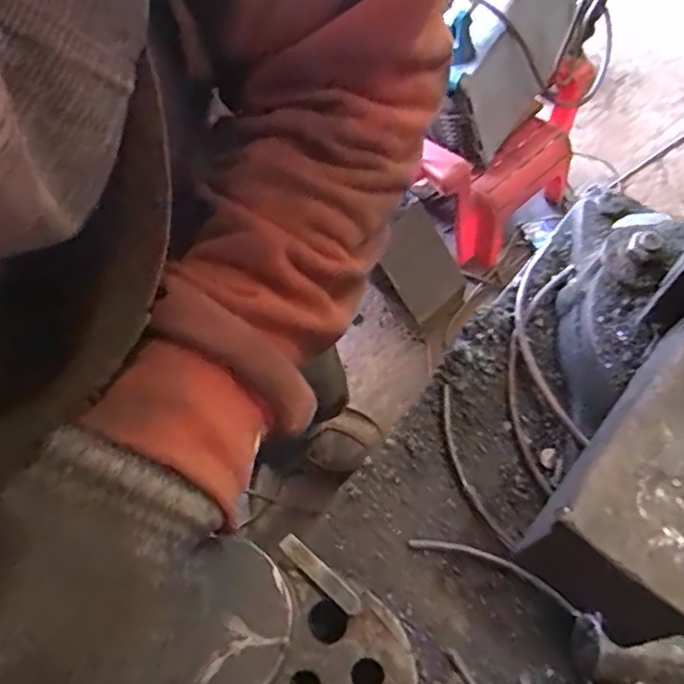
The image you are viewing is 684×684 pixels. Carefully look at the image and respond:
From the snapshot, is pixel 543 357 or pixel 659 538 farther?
pixel 543 357

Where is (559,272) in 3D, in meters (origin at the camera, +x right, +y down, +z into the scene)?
(0.149, -0.048, 0.419)

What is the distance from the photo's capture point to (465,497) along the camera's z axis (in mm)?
372

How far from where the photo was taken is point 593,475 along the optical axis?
0.25 meters

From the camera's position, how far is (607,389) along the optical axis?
13.98 inches

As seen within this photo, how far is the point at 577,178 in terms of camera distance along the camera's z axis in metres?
1.54

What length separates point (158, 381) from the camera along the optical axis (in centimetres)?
24.5

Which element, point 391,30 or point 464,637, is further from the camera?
point 464,637

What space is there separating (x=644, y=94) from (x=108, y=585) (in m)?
1.82

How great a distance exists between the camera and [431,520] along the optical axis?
36.9 cm

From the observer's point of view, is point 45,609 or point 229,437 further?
point 229,437

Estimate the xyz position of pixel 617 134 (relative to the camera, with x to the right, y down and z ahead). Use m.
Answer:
(0.695, -0.523, 1.542)

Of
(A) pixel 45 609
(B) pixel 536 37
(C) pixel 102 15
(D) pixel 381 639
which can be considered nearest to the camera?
(C) pixel 102 15

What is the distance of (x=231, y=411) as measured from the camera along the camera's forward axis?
10.09 inches

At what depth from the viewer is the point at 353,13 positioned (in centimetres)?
23.1

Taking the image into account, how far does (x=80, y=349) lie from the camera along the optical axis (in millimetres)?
265

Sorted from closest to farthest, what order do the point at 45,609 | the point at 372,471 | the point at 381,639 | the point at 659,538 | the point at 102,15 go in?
the point at 102,15 → the point at 45,609 → the point at 659,538 → the point at 381,639 → the point at 372,471

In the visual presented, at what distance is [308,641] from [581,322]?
9.50 inches

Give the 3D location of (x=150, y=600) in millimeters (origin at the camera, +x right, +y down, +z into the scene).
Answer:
(-69, 93, 221)

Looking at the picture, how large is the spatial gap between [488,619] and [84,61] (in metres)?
0.33

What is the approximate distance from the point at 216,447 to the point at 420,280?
3.750ft

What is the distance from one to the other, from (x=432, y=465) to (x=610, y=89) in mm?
1540

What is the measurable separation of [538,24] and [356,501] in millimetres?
1099
